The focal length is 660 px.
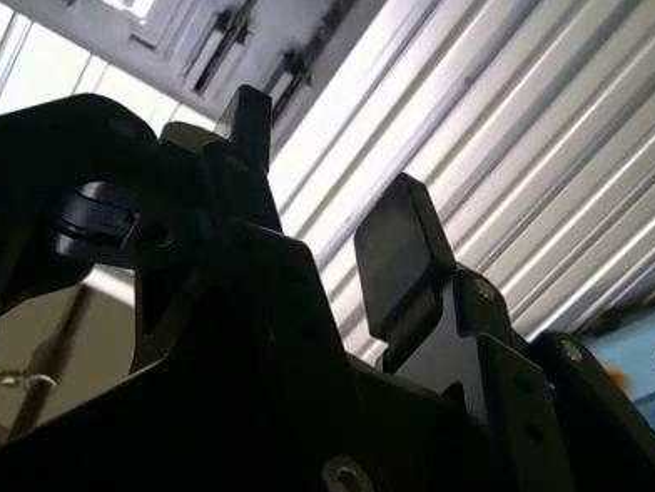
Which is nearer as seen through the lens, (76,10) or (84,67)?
(76,10)

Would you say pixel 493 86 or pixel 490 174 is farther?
pixel 490 174

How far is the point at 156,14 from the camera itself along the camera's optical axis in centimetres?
28.3

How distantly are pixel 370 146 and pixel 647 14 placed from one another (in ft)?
0.48

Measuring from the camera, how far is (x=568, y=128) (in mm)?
342

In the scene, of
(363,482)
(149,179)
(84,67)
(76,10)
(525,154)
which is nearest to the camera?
(363,482)

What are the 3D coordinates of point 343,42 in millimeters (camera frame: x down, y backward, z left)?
(-96, -305, -8)

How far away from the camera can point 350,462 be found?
6.7 centimetres

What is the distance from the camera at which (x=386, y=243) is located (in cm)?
14.3

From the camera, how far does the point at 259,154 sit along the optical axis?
12.3 centimetres

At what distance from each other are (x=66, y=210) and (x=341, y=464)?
0.172 feet

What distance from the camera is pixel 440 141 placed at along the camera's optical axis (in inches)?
13.48

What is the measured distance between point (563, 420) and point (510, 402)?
0.02m

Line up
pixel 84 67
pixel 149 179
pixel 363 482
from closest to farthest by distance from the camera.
pixel 363 482 → pixel 149 179 → pixel 84 67

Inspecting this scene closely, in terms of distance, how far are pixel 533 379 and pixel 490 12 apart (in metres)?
0.25

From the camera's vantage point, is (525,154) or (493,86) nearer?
(493,86)

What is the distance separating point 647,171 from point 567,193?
0.143 ft

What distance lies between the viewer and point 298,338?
0.260 ft

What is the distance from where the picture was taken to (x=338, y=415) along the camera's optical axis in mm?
72

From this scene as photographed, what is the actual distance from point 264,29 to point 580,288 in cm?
24.2

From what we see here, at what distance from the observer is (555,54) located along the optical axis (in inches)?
12.57

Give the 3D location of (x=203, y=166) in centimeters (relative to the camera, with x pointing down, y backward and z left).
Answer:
(-1.3, -10.8, 2.1)

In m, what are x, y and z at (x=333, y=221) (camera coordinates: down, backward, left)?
(-0.014, -0.368, -0.003)
